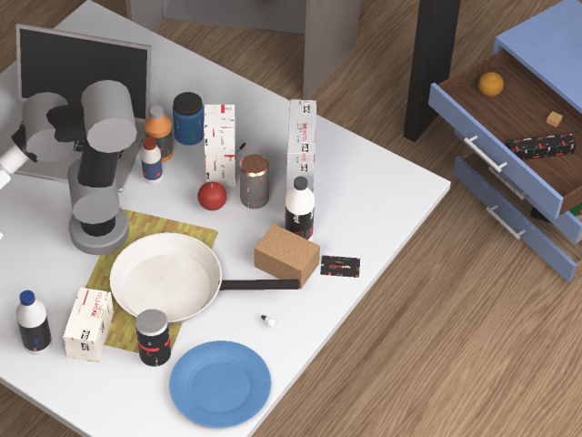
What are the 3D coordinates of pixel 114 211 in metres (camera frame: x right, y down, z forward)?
(-0.379, -0.015, 2.826)

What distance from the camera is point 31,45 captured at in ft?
10.19

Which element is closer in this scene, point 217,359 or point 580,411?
point 217,359

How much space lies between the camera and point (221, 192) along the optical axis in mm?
2966

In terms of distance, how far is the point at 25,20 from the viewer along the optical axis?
4357 millimetres

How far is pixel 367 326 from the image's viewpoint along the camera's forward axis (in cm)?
360.9

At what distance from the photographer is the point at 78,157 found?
10.113 ft

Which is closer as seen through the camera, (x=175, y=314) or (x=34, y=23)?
(x=175, y=314)

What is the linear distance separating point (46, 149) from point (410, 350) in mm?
1259

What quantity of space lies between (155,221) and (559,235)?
1358 millimetres

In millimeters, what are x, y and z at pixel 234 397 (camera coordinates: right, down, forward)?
(-116, 365, 2688)

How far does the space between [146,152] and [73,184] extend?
8.97 inches

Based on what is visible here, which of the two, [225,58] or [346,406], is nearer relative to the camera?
[346,406]

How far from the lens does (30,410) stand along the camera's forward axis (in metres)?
3.42

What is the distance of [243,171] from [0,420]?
1019 millimetres

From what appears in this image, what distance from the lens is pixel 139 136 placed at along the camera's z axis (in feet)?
10.26

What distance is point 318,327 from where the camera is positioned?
9.204 feet
